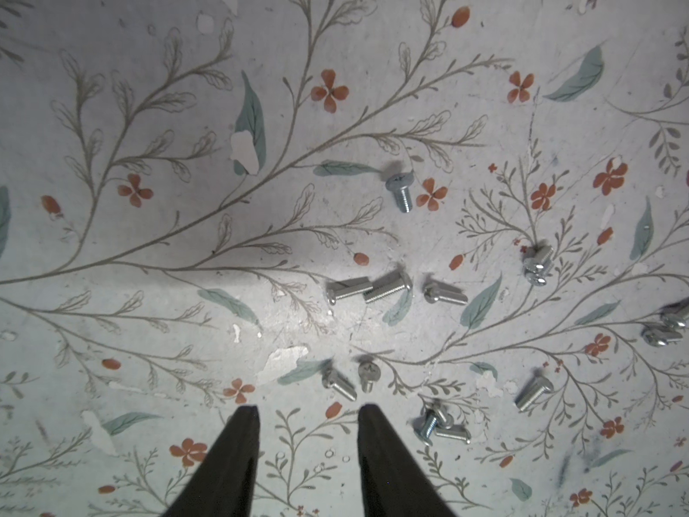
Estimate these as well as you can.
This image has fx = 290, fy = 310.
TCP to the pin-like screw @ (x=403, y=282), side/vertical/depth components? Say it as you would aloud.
two inches right, then one inch up, then two inches forward

